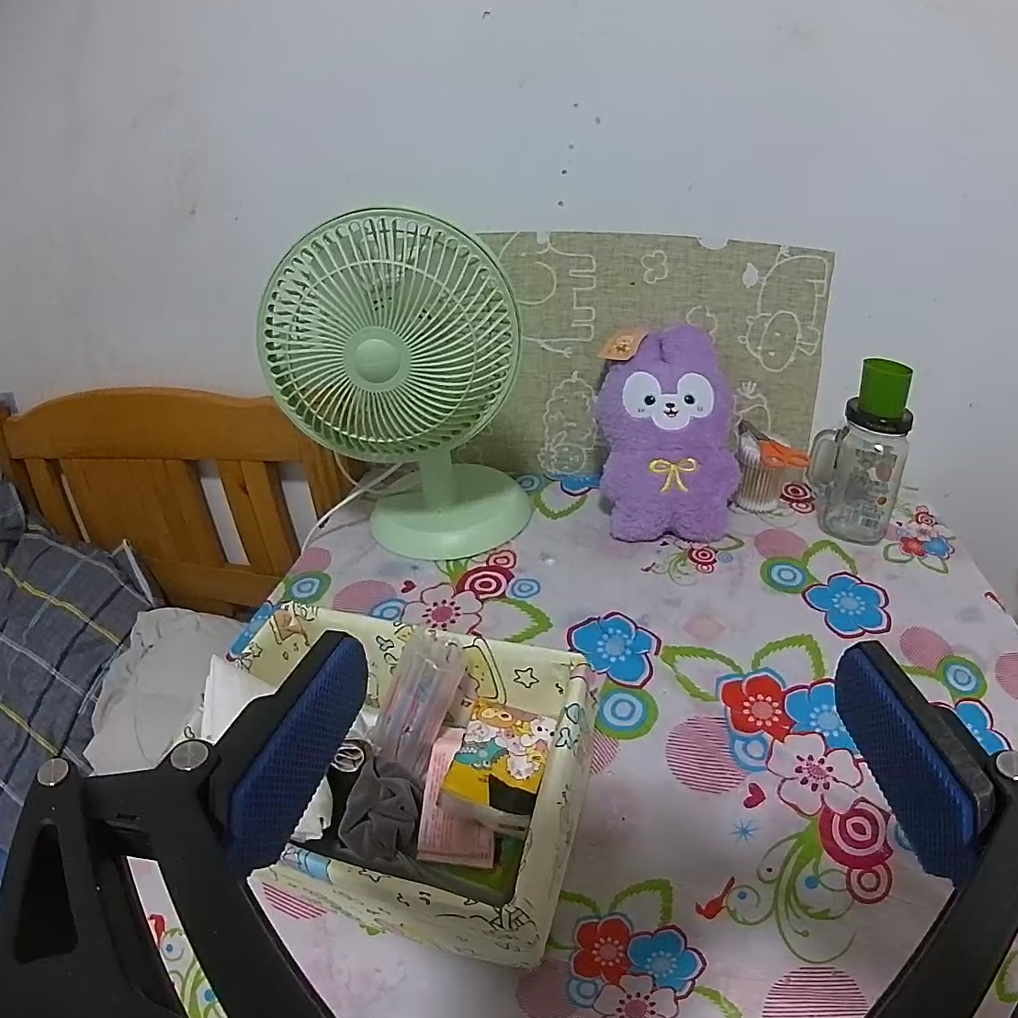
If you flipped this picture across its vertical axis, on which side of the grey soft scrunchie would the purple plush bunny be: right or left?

Left

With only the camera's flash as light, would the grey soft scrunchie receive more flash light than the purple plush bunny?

Yes

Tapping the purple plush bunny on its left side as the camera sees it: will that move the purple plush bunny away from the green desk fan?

Yes

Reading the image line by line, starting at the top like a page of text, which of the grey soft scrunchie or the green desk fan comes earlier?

The green desk fan

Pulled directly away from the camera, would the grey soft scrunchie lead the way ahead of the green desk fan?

No

